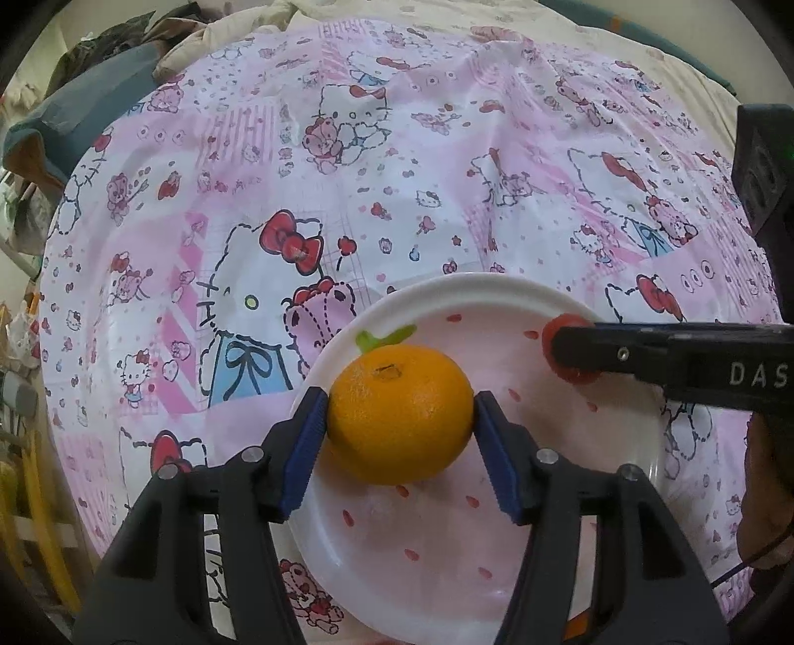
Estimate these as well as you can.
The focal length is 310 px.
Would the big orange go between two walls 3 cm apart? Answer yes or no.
no
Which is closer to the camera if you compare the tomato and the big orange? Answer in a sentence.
The big orange is closer.
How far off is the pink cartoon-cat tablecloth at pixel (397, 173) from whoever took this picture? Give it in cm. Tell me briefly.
20.4 cm or so.
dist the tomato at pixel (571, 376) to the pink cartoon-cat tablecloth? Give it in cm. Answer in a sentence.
They're about 17.4 cm apart.
